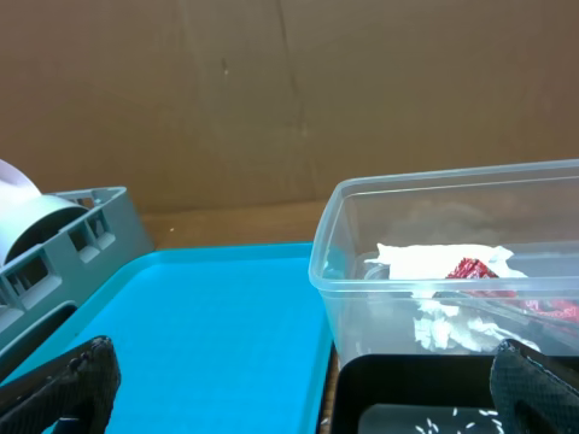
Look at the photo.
To center the gripper on the dish rack at (5, 312), go left or right? Return JSON.
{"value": "left"}
how far do the fingers have to go forward to get to the dish rack at (5, 312)
I need it in inches. Return JSON.
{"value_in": 9.2}
